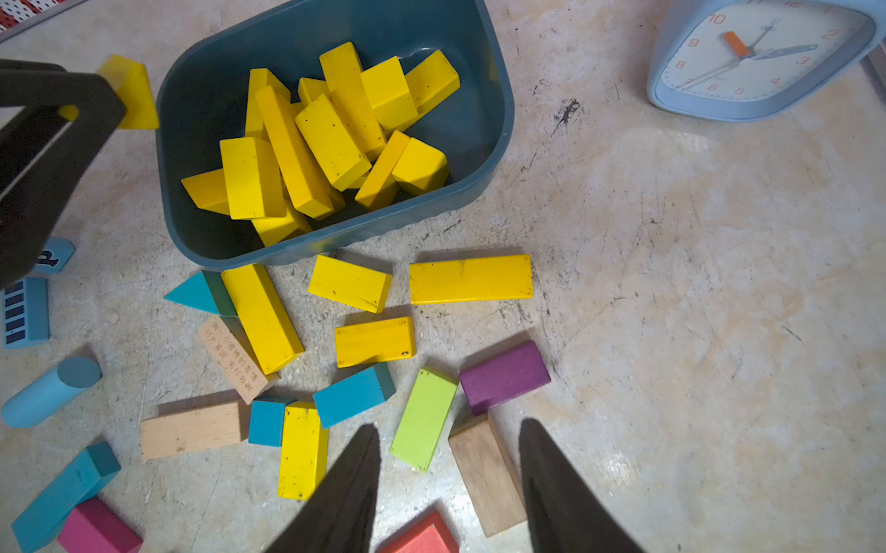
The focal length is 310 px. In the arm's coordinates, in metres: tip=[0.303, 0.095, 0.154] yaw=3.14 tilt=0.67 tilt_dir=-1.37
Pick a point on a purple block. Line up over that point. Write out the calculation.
Purple block: pixel (512, 373)
Going straight down, the gripper lands at: (475, 386)
Offset right in the image ≈ 0.026 m
Offset up in the image ≈ 0.009 m
Image right, in the arm's axes = (cos(yaw), sin(yaw)) = (cos(3.14), sin(3.14)) = (-1.000, 0.002)
Image up, in the arm's axes = (-sin(yaw), cos(yaw)) = (-0.002, -1.000)
Move = offset right × image right + offset up × image up = 0.026 × (-1.000, 0.002) + 0.009 × (-0.002, -1.000) = (-0.026, -0.009) m
Target = tip + move = (0.303, 0.095) + (-0.026, -0.009) = (0.277, 0.086) m
Distance to move = √((-0.026)² + (-0.009)²) = 0.028 m
Already lined up (within 0.02 m)? 0.028 ≥ 0.02, so no
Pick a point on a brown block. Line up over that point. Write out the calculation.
Brown block: pixel (484, 463)
Going straight down, the gripper lands at: (475, 386)
Offset right in the image ≈ 0.006 m
Offset up in the image ≈ -0.042 m
Image right, in the arm's axes = (cos(yaw), sin(yaw)) = (cos(3.14), sin(3.14)) = (-1.000, 0.002)
Image up, in the arm's axes = (-sin(yaw), cos(yaw)) = (-0.002, -1.000)
Move = offset right × image right + offset up × image up = 0.006 × (-1.000, 0.002) + (-0.042) × (-0.002, -1.000) = (-0.006, 0.042) m
Target = tip + move = (0.303, 0.095) + (-0.006, 0.042) = (0.297, 0.137) m
Distance to move = √((-0.006)² + 0.042²) = 0.042 m
Already lined up (within 0.02 m)? 0.042 ≥ 0.02, so no
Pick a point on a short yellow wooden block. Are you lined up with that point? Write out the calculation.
Short yellow wooden block: pixel (260, 308)
Going straight down, the gripper lands at: (475, 386)
Offset right in the image ≈ -0.172 m
Offset up in the image ≈ 0.053 m
Image right, in the arm's axes = (cos(yaw), sin(yaw)) = (cos(3.14), sin(3.14)) = (-1.000, 0.002)
Image up, in the arm's axes = (-sin(yaw), cos(yaw)) = (-0.002, -1.000)
Move = offset right × image right + offset up × image up = -0.172 × (-1.000, 0.002) + 0.053 × (-0.002, -1.000) = (0.172, -0.053) m
Target = tip + move = (0.303, 0.095) + (0.172, -0.053) = (0.475, 0.042) m
Distance to move = √(0.172² + (-0.053)²) = 0.180 m
Lined up (within 0.02 m)? 0.180 ≥ 0.02, so no
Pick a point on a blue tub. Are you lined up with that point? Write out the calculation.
Blue tub: pixel (281, 41)
Going straight down, the gripper lands at: (475, 386)
Offset right in the image ≈ -0.141 m
Offset up in the image ≈ 0.240 m
Image right, in the arm's axes = (cos(yaw), sin(yaw)) = (cos(3.14), sin(3.14)) = (-1.000, 0.002)
Image up, in the arm's axes = (-sin(yaw), cos(yaw)) = (-0.002, -1.000)
Move = offset right × image right + offset up × image up = -0.141 × (-1.000, 0.002) + 0.240 × (-0.002, -1.000) = (0.141, -0.240) m
Target = tip + move = (0.303, 0.095) + (0.141, -0.240) = (0.444, -0.145) m
Distance to move = √(0.141² + (-0.240)²) = 0.278 m
Lined up (within 0.02 m)? 0.278 ≥ 0.02, so no
